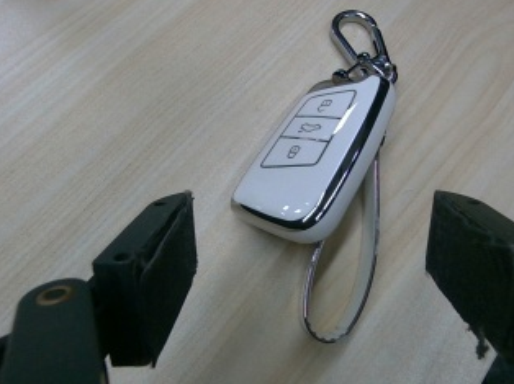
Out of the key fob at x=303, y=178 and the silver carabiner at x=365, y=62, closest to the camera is the key fob.
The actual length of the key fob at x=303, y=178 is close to 62 millimeters.
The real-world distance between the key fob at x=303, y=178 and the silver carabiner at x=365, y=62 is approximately 67 millimeters.
